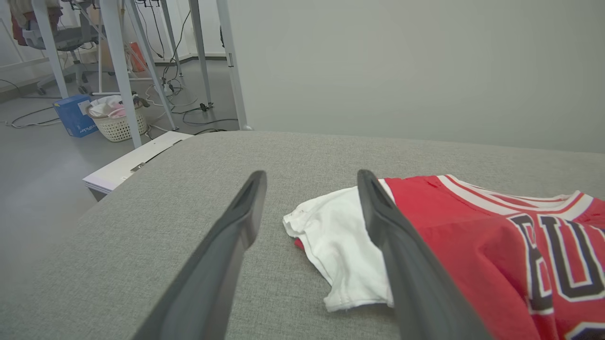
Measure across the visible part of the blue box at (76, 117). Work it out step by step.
Physical size: about 21.7 cm
Opposite edges: (70, 96), (83, 136)
Apparent size = sqrt((83 - 70)^2 + (136 - 96)^2) = 42 px
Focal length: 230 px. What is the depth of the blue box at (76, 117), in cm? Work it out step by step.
Distance = focal length * physical size / apparent size = 230 * 21.7 / 42 = 118.8 cm
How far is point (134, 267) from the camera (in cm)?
20.8
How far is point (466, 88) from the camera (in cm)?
52.9
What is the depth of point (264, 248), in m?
0.22
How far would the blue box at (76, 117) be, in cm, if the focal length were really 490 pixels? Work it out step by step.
Distance = focal length * physical size / apparent size = 490 * 21.7 / 42 = 253.2 cm
